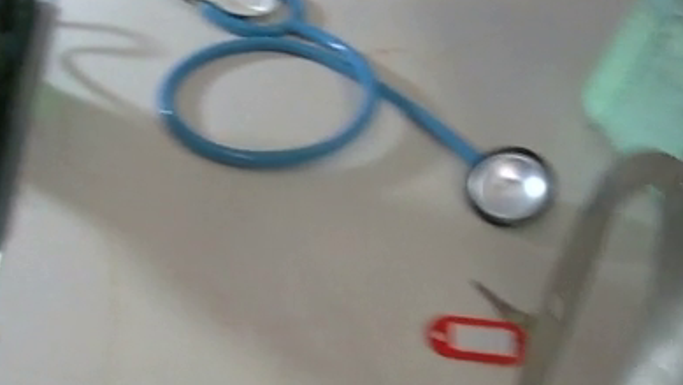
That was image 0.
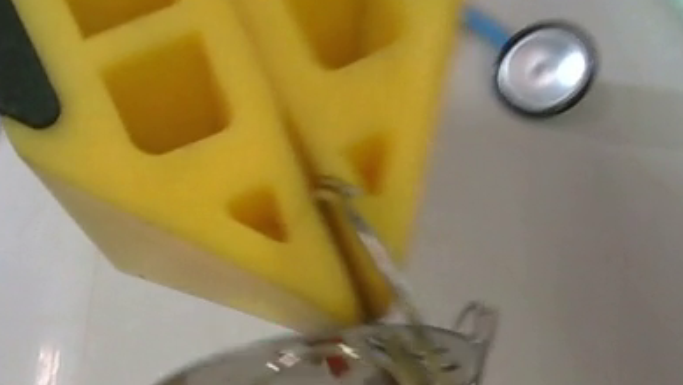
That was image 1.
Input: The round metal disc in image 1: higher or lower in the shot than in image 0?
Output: higher
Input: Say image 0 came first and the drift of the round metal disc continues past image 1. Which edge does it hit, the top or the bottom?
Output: the top
